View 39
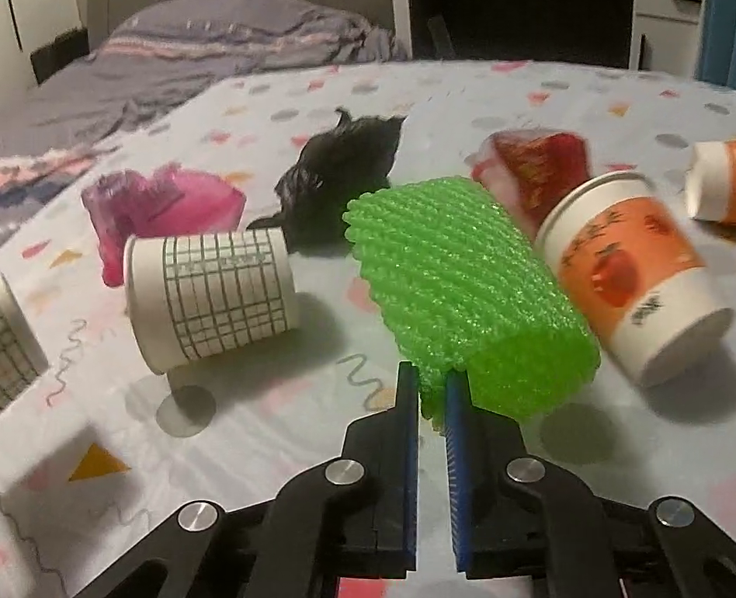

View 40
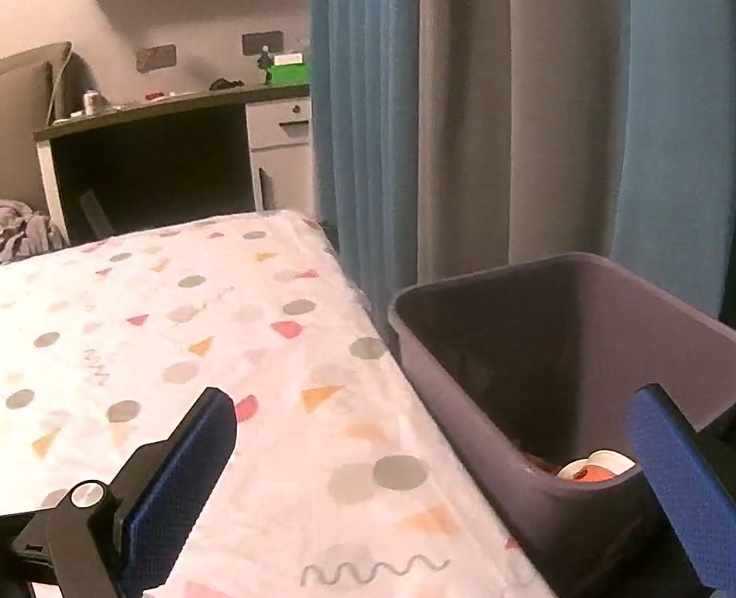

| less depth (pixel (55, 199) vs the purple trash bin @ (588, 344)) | The purple trash bin @ (588, 344) |
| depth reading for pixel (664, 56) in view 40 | 295 millimetres |
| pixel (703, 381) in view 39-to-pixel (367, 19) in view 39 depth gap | 1279 millimetres |
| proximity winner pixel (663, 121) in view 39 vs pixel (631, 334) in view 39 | Pixel (631, 334) in view 39 |
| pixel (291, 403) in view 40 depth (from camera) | 341 millimetres |
